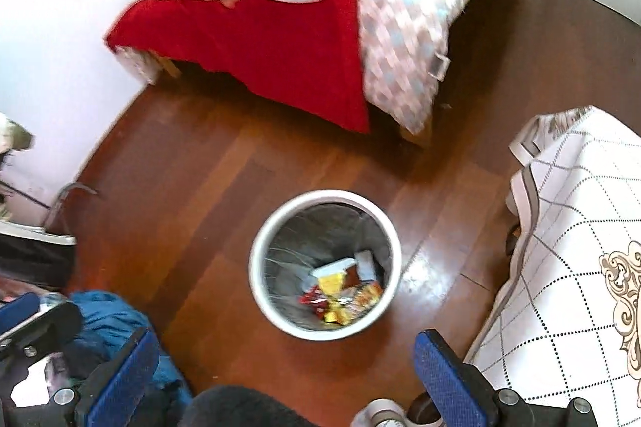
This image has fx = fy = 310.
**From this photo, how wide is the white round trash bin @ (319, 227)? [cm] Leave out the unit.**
25.1

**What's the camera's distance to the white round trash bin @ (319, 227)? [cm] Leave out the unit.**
59.1

